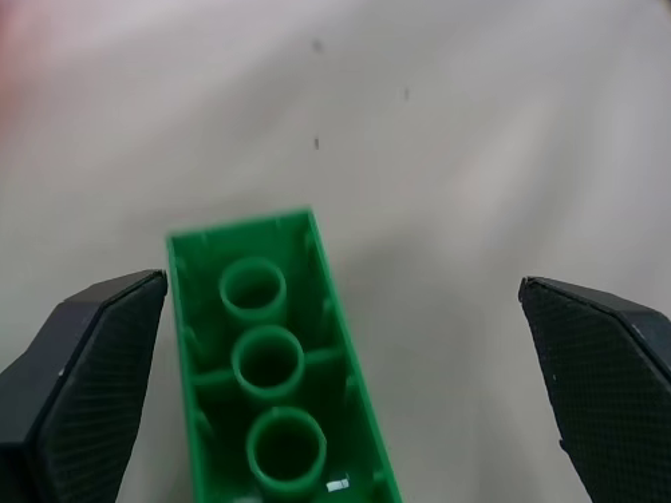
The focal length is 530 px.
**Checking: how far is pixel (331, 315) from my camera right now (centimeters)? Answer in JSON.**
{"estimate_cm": 9.4}

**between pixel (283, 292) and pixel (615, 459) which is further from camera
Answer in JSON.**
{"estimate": "pixel (283, 292)"}

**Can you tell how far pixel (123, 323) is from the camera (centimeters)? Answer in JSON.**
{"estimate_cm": 7.7}

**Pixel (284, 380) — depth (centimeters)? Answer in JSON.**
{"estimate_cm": 9.2}

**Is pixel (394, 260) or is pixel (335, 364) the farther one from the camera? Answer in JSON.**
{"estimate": "pixel (394, 260)"}

